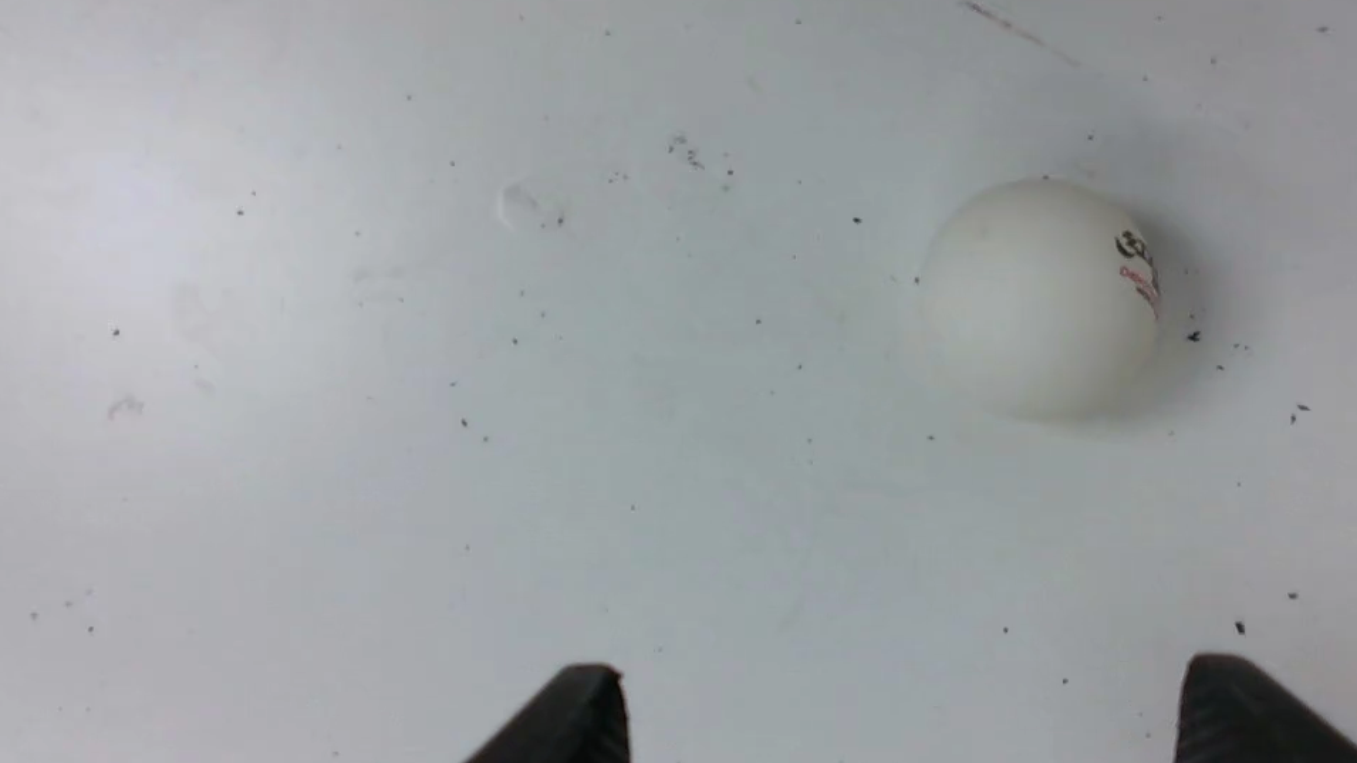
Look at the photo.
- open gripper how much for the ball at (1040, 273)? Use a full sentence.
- To grasp the ball at (1040, 273), the gripper must open about 3.8 cm.
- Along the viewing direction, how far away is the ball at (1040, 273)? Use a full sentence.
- From the viewpoint of this photo, the ball at (1040, 273) is 20.1 cm away.
